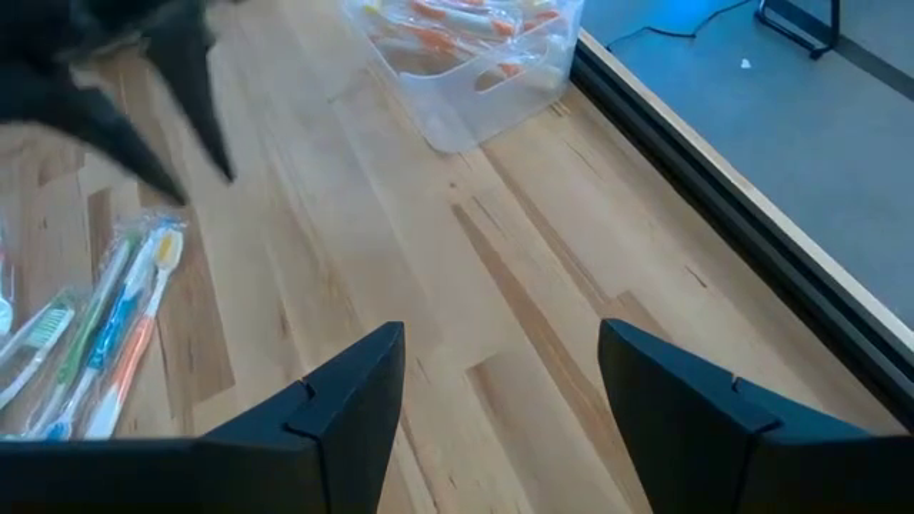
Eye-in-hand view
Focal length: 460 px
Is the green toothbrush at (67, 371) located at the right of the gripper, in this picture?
nope
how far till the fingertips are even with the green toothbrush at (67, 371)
16.5 centimetres
